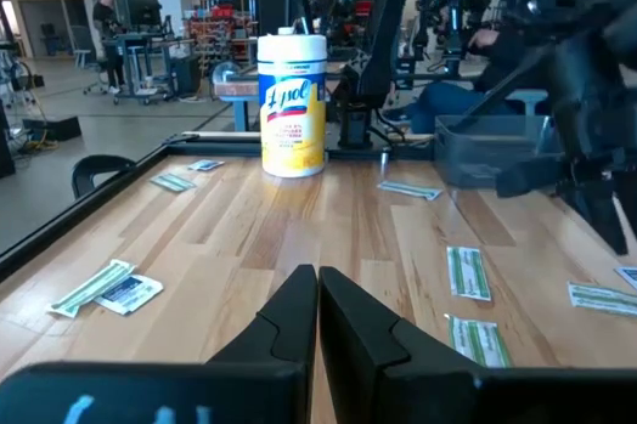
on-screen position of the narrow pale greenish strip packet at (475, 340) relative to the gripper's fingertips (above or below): below
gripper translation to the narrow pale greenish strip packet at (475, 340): right: 141 mm, down: 142 mm and forward: 165 mm
